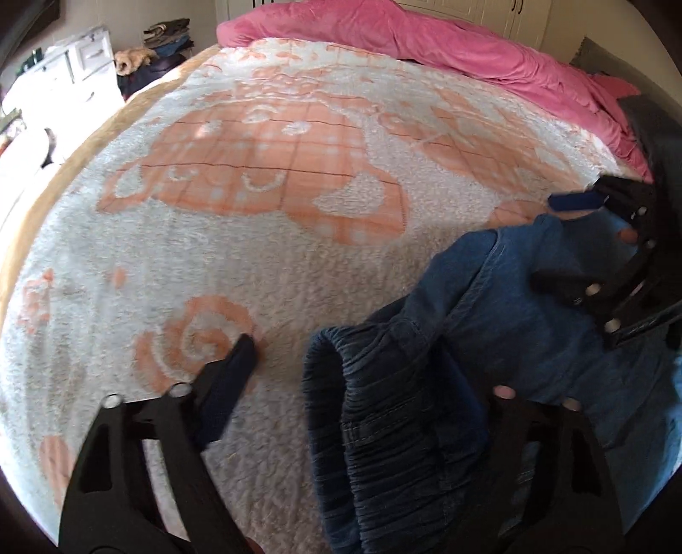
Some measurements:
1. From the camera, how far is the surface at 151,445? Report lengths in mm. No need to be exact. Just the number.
75
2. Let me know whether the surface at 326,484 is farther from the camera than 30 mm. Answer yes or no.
Yes.
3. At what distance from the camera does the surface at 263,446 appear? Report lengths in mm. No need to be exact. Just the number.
86
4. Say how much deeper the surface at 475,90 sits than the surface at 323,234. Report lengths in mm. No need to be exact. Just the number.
215
